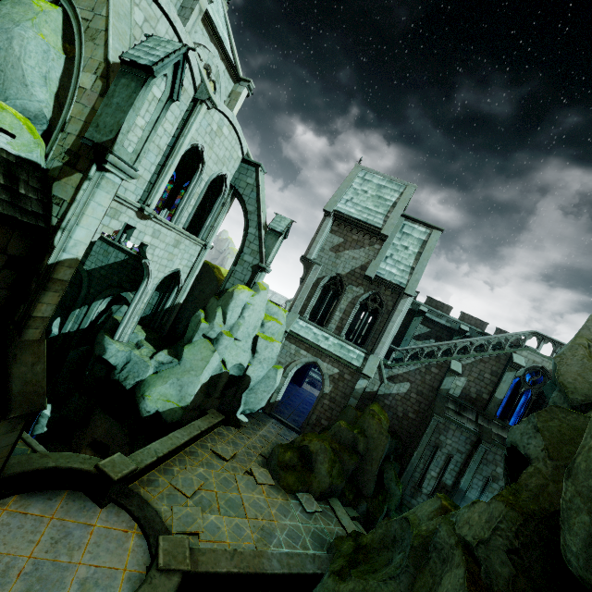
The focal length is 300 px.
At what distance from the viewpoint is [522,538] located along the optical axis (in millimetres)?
5938

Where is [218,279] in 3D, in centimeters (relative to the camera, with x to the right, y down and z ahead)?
(-537, -112, 2056)

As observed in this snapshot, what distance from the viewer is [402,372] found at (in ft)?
71.6

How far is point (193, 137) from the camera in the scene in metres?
15.5

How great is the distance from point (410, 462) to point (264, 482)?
1085cm

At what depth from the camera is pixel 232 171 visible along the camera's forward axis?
19594 mm

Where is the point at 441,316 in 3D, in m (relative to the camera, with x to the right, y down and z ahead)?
(11.73, 1.68, 23.83)

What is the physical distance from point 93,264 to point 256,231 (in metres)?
12.7

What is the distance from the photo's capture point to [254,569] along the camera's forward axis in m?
8.98

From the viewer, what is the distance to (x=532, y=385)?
20.0 metres

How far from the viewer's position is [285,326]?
21.1 meters

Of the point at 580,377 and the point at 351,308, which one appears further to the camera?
the point at 351,308

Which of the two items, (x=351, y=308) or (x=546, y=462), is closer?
(x=546, y=462)

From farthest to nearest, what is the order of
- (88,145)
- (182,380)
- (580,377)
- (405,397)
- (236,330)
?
(405,397) > (236,330) > (182,380) > (580,377) > (88,145)

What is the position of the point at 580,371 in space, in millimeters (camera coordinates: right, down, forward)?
(9669, 2563, 10062)

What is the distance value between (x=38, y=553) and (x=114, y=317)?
13.4 meters

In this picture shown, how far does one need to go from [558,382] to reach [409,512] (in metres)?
6.85

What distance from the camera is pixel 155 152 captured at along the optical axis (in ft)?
45.6

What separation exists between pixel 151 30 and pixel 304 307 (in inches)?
688

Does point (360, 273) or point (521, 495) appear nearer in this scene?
point (521, 495)

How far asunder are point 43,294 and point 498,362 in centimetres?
2471

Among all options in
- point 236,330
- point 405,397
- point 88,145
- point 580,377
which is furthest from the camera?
point 405,397

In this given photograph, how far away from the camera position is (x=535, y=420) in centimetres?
758
